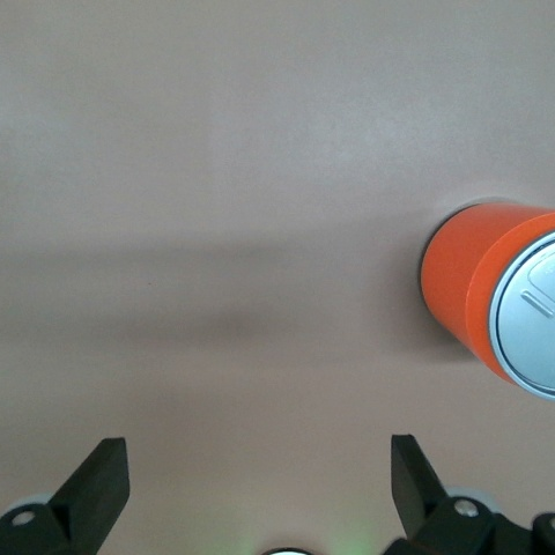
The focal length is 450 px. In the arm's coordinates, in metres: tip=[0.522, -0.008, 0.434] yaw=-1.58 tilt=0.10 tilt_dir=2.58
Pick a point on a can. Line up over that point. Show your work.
Can: at (545, 289)
Spot straight below the gripper: (295, 257)
Gap right in the image ≈ 0.225 m
Gap up in the image ≈ 0.002 m
Image right, in the arm's axes = (cos(yaw), sin(yaw)) = (cos(-1.58), sin(-1.58)) = (-0.009, -1.000)
Image up, in the arm's axes = (-sin(yaw), cos(yaw)) = (1.000, -0.009)
Move = gap right × image right + gap up × image up = 0.225 × (-0.009, -1.000) + 0.002 × (1.000, -0.009) = (0.000, -0.225) m
Target = tip + move = (0.522, -0.008) + (0.000, -0.225) = (0.522, -0.233) m
Distance to move = √(0.000² + (-0.225)²) = 0.225 m
Lined up before the move (within 0.02 m)? 0.225 ≥ 0.02, so no
